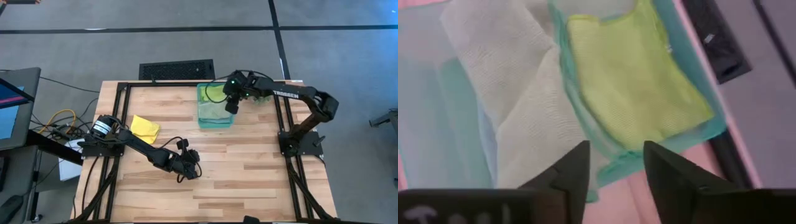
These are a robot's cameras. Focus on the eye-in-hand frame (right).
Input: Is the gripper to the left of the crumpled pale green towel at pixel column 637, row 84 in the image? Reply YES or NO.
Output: YES
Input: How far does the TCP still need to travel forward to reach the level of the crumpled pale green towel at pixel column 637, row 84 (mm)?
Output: 96
